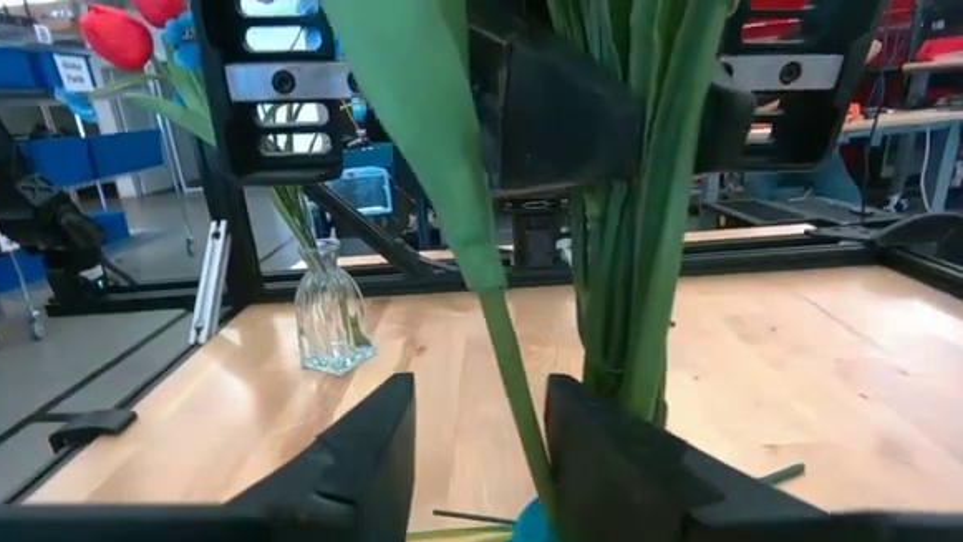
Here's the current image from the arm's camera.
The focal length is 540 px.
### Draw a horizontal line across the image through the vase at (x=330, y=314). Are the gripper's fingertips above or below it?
The gripper's fingertips appear below the vase at (x=330, y=314) in the image.

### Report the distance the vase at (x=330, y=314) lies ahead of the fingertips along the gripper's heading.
Approximately 13.4 in.

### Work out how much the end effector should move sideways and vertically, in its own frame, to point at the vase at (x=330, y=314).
You'd move 4.1 in to the left and 4.8 in down.

